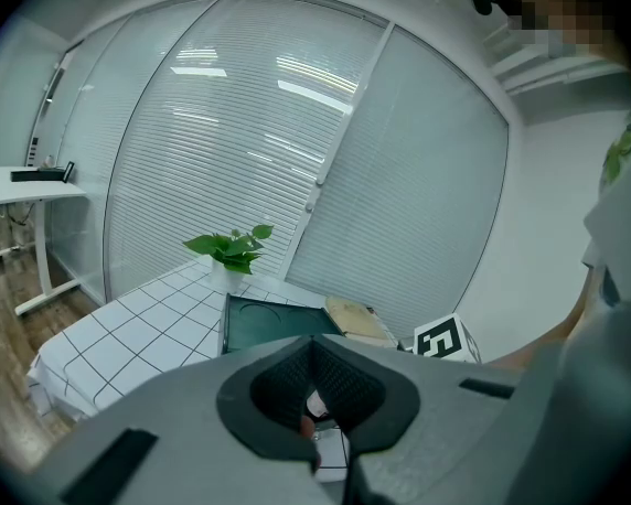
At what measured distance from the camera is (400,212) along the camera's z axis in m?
0.715

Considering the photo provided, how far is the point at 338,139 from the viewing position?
60.6cm

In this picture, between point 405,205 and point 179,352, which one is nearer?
point 179,352

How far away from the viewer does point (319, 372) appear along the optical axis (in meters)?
0.092

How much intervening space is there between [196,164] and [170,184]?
16.2 cm

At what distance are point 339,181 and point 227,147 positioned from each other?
491mm

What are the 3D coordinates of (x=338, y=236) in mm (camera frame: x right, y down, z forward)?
(97, -69, 708)

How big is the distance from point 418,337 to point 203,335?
36.6 centimetres

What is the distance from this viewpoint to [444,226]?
75.4cm

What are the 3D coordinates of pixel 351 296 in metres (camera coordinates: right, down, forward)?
(0.173, 0.210, 0.778)

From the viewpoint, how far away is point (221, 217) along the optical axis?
2.085 ft

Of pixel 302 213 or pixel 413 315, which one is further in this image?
pixel 413 315

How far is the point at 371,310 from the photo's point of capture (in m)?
0.780

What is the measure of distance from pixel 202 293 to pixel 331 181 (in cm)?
61.0

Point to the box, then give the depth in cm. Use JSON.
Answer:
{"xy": [268, 324], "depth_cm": 29.9}

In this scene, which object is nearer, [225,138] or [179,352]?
[179,352]

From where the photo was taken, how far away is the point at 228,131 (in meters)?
0.563

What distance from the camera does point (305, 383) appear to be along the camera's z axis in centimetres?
8.9
